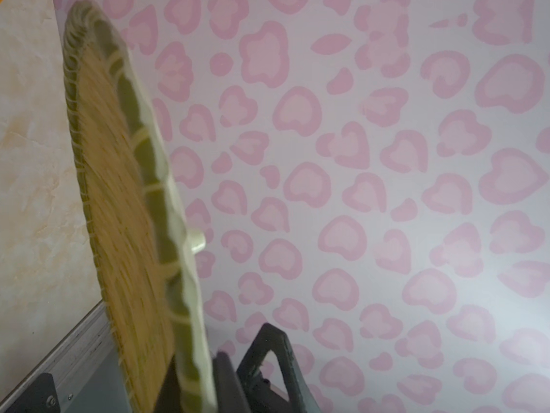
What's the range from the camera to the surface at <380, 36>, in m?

0.480 metres, roughly.

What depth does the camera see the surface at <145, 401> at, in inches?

6.1 inches, roughly.

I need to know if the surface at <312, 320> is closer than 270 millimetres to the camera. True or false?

false

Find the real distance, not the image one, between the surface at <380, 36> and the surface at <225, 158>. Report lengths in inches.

Roughly 10.8 inches.

